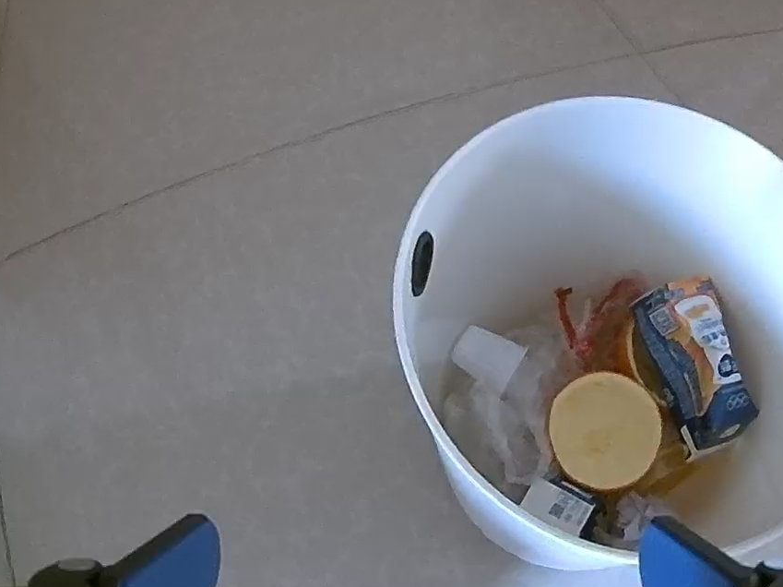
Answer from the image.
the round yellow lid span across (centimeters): 6.7
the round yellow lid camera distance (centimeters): 39.6
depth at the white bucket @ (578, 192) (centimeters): 37.7
